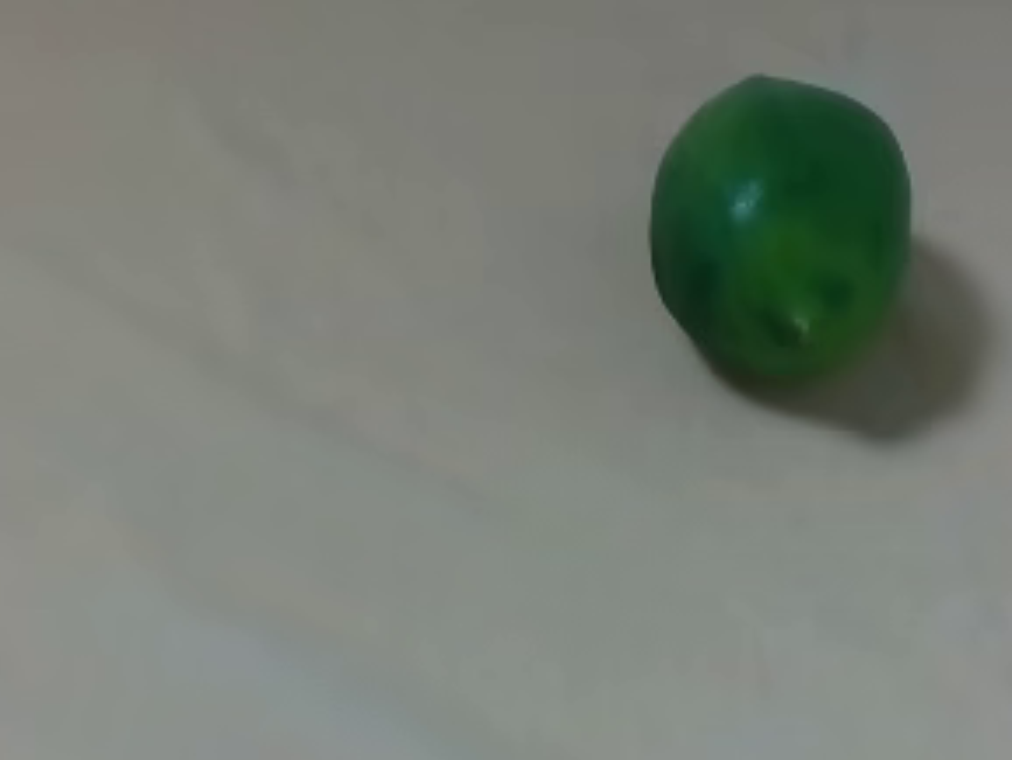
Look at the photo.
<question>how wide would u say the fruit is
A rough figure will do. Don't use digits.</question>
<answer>Six centimetres</answer>
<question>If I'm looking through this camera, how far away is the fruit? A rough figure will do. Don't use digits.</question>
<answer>Fifty centimetres</answer>
